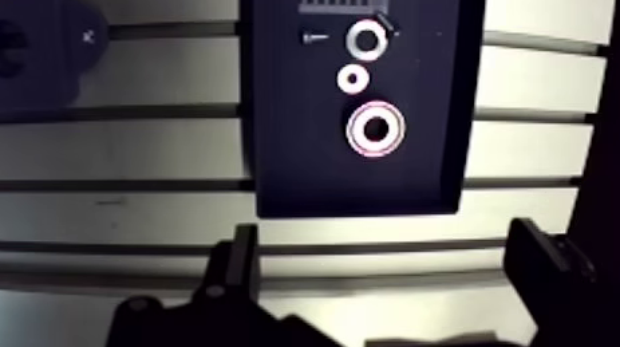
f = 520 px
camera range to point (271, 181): 32 centimeters.
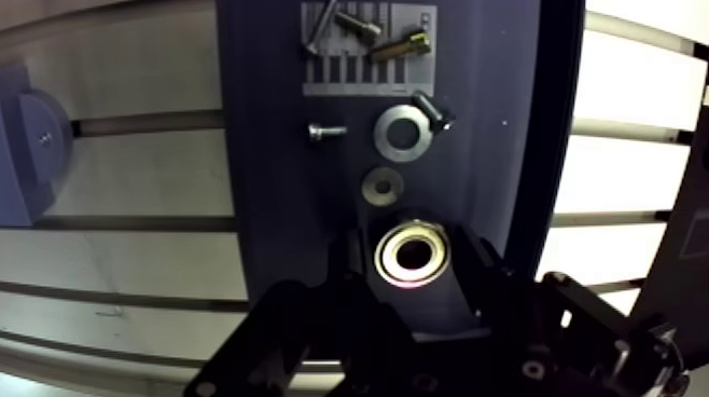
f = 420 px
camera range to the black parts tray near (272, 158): 16 centimeters.
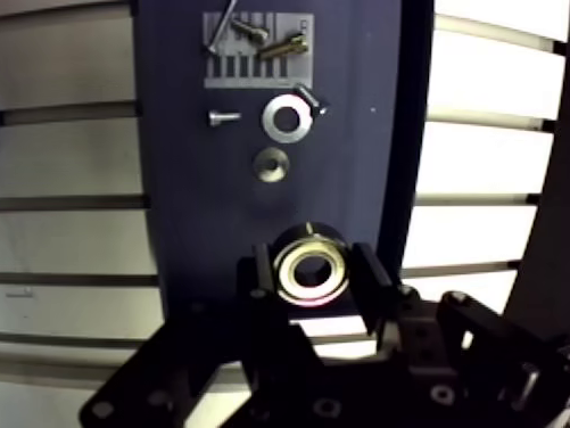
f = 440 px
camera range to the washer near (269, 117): 20 centimeters.
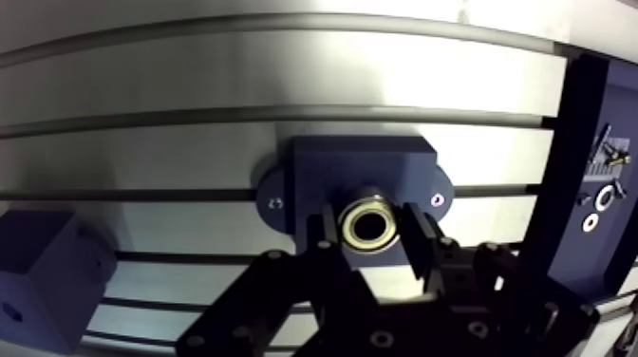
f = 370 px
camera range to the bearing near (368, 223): 18 centimeters.
